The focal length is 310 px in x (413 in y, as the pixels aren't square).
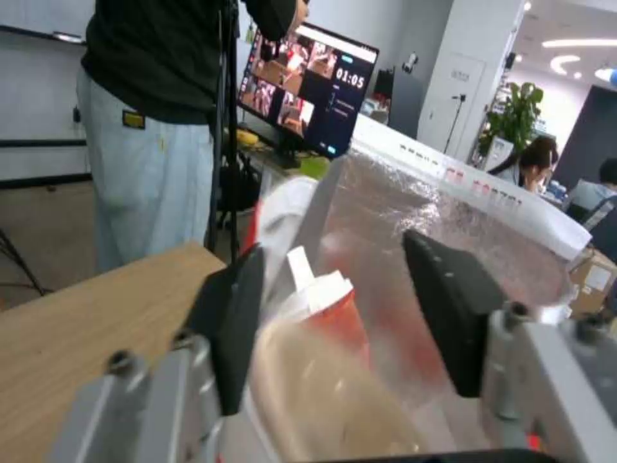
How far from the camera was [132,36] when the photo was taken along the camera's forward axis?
66.1 cm

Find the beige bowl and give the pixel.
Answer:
(315, 398)

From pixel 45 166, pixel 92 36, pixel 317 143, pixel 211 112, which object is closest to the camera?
pixel 92 36

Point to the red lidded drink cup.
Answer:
[329, 312]

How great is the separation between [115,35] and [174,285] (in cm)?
45.3

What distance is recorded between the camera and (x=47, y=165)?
2213mm

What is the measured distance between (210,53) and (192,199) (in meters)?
0.292

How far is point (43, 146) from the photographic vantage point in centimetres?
215.9

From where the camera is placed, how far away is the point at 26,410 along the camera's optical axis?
1.059 feet

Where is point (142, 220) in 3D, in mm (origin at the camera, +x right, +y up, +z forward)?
(-432, 33, 806)

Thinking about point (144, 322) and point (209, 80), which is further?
point (209, 80)

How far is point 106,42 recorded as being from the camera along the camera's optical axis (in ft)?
2.182

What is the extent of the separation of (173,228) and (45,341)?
1.620 feet

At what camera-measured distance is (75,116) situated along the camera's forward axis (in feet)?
7.405

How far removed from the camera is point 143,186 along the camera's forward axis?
78.3cm

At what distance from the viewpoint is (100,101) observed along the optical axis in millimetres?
689

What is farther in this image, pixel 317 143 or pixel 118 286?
pixel 317 143

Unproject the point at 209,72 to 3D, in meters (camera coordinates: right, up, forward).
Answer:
(-0.252, 0.311, 0.783)

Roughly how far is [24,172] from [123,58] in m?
2.116
